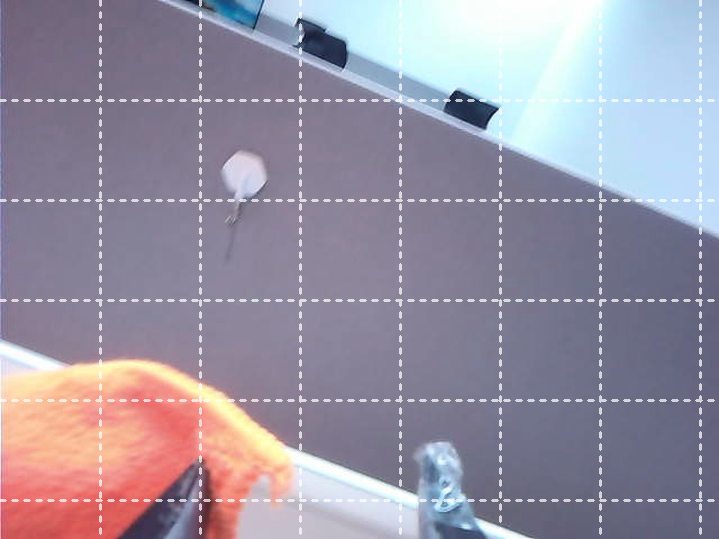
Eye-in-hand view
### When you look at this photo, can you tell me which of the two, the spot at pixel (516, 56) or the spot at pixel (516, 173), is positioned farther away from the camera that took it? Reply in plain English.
Ranking the spot at pixel (516, 56) and the spot at pixel (516, 173) by depth, the farther comes out as the spot at pixel (516, 56).

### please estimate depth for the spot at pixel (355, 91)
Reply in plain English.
Measured from the camera, the spot at pixel (355, 91) is 0.35 metres away.

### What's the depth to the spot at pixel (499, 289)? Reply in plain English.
The distance between the camera and the spot at pixel (499, 289) comes out to 0.39 metres.

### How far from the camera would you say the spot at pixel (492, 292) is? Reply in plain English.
By my estimate, the spot at pixel (492, 292) is 0.39 metres from the camera.

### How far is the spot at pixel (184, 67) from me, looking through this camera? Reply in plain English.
In camera coordinates, the spot at pixel (184, 67) has a depth of 0.35 metres.

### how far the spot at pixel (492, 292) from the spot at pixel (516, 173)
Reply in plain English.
Going straight from the spot at pixel (492, 292) to the spot at pixel (516, 173) covers 0.09 metres.

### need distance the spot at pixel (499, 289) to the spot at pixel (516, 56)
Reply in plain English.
The actual distance between the spot at pixel (499, 289) and the spot at pixel (516, 56) is close to 3.19 metres.

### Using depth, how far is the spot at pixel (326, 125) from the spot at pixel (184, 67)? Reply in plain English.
The vector from the spot at pixel (326, 125) to the spot at pixel (184, 67) has a length of 0.10 metres.

